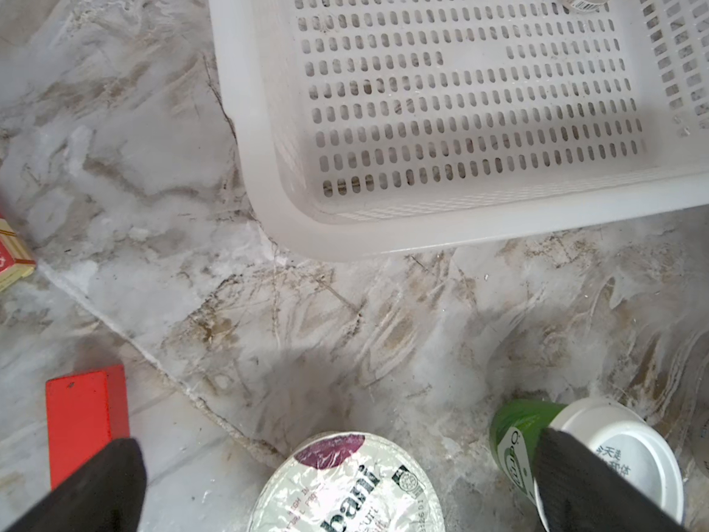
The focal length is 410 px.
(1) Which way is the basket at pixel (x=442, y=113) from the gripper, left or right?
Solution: right
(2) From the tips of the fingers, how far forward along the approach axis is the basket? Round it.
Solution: 22 centimeters
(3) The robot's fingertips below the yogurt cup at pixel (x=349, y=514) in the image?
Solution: no
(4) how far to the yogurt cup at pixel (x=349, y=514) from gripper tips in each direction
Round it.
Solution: 0 centimeters to the right; 11 centimeters down; 5 centimeters forward
